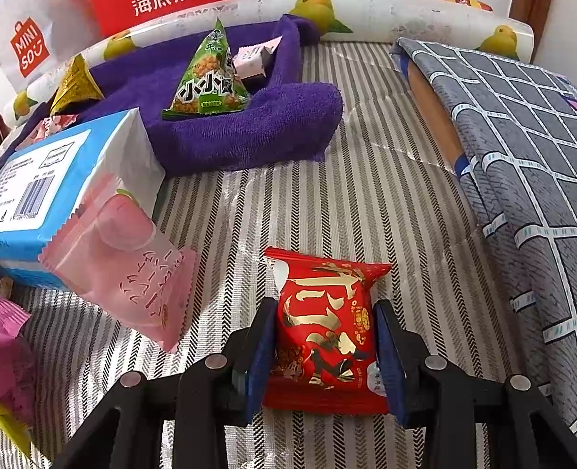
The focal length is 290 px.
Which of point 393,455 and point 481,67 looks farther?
point 481,67

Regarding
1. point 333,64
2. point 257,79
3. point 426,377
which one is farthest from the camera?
point 333,64

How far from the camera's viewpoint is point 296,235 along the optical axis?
14.9 centimetres

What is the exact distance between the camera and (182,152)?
160mm

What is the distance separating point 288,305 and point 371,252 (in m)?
0.056

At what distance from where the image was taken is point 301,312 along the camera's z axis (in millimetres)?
101

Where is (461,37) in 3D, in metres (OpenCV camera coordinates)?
(0.201, -0.244, 0.248)

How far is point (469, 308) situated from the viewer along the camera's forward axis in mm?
115

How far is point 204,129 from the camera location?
151 mm

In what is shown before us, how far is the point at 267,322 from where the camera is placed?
99mm

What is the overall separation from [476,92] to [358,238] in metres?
0.133

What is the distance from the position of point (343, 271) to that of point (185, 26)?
0.332 metres

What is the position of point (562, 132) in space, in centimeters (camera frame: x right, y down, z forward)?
(21.5, -8.4, 14.3)

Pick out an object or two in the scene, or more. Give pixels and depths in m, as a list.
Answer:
- green triangular snack bag (207, 82): 0.172 m
- grey-and-white striped bedcover (368, 205): 0.154 m
- crumpled purple terry towel (245, 134): 0.148 m
- grey checked pillow (556, 196): 0.103 m

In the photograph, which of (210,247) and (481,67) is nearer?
(210,247)

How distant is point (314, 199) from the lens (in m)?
0.160

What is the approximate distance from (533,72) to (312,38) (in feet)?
0.820

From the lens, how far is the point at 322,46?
0.287 metres
